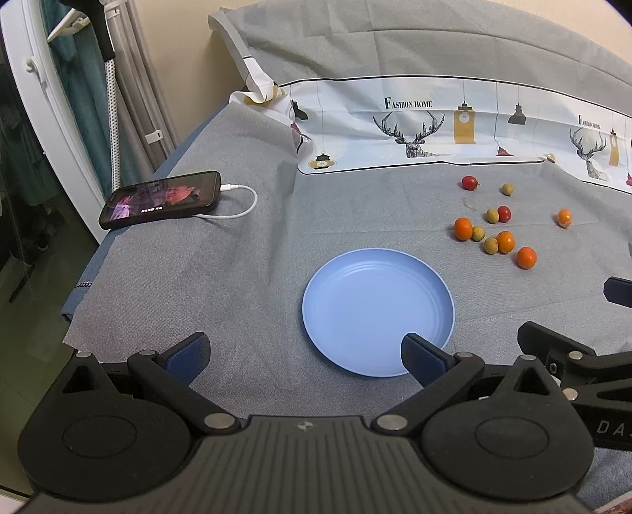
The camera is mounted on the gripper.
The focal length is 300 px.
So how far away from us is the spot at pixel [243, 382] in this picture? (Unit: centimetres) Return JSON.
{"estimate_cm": 26.6}
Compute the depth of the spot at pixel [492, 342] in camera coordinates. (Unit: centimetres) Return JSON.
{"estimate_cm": 32.7}
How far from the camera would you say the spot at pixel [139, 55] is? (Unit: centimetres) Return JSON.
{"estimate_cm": 65.3}
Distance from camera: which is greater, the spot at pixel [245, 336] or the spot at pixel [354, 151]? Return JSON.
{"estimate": "spot at pixel [354, 151]"}
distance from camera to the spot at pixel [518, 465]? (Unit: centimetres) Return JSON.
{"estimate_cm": 3.7}
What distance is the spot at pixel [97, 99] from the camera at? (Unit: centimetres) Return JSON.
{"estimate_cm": 56.0}
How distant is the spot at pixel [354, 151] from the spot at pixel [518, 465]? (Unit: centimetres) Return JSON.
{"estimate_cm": 72.1}
